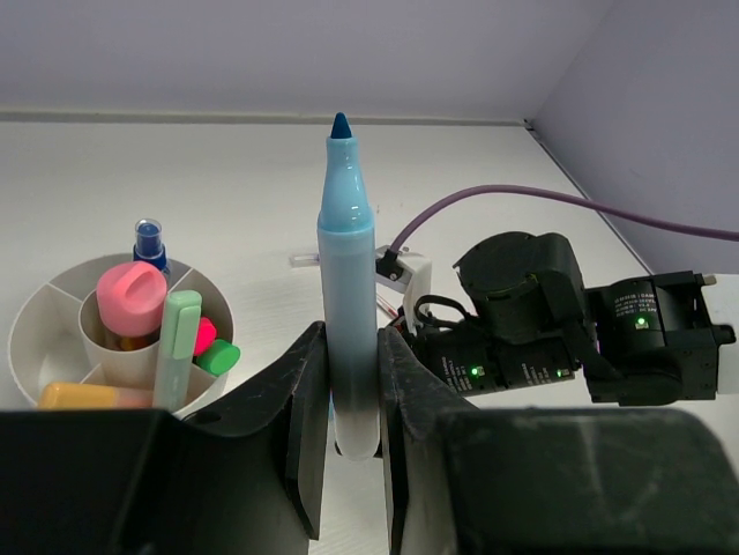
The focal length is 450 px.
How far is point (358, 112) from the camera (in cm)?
79.1
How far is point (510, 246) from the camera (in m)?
0.30
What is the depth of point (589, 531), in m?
0.03
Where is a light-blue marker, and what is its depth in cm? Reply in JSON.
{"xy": [344, 219], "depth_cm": 10.7}
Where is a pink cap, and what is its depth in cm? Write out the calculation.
Position in the image: (132, 289)
Edges: (132, 263), (132, 337)
Size in the image = 337 - 263 = 74 px
True size: about 4.8 cm
Distance = focal length * true size / size in the image = 450 * 4.8 / 74 = 29.2 cm
